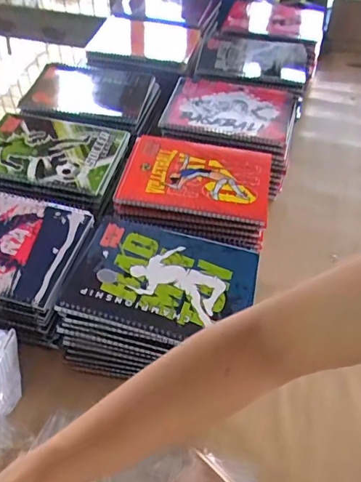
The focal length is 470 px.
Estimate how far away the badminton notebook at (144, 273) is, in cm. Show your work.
Edge pixels: (76, 263), (251, 304)
True span ≈ 20.3 cm
Span in pixels = √((251 − 76)² + (304 − 263)²) = 180 px
Distance from the camera = focal length × true span / span in pixels = 470 × 20.3 / 180 = 53.0 cm
